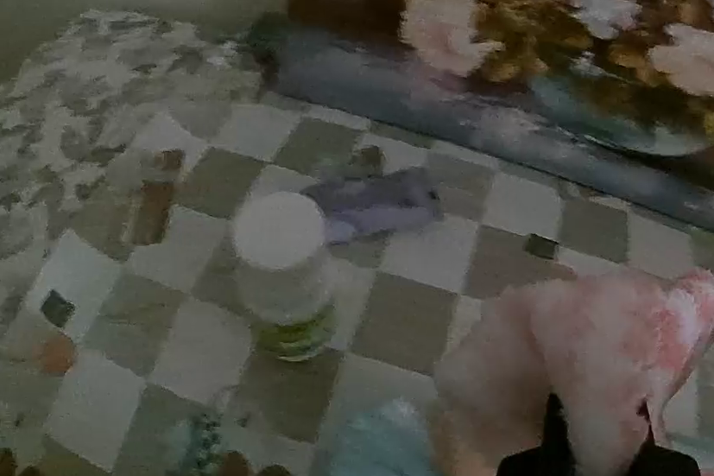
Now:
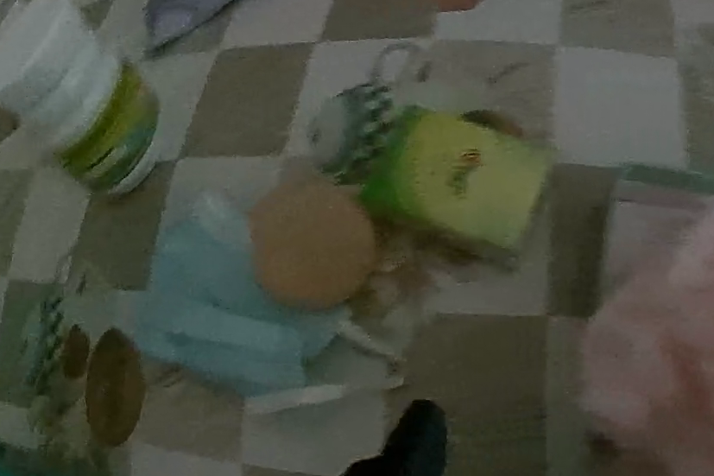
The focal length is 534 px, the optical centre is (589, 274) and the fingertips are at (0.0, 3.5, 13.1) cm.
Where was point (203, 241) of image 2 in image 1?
[391, 429]
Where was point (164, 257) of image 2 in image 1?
[354, 431]
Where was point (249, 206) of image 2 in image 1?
[422, 411]
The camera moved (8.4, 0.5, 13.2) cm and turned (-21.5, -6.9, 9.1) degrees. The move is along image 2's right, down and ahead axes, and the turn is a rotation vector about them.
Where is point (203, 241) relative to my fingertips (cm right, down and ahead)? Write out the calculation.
Match in image 1: (391, 429)
Lens distortion: too large to triangulate
Estimated depth ≈ 17.3 cm
Right of the camera ≈ -15.5 cm
Down from the camera ≈ -1.3 cm
From the fingertips = (right, down, depth) − fingertips = (-15.5, -1.3, 17.3) − (0.0, 3.5, 13.1) = (-15.5, -4.8, 4.2) cm
If I closed now, would that point be between the fingertips? no
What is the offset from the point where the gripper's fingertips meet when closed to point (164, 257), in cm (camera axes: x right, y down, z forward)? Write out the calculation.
Match in image 1: (354, 431)
Lens distortion: too large to triangulate
Estimated depth ≈ 16.9 cm
Right of the camera ≈ -17.6 cm
Down from the camera ≈ -0.7 cm
From the fingertips = (right, down, depth) − fingertips = (-17.6, -0.7, 16.9) − (0.0, 3.5, 13.1) = (-17.6, -4.2, 3.8) cm
If I closed now, would that point be between the fingertips? no
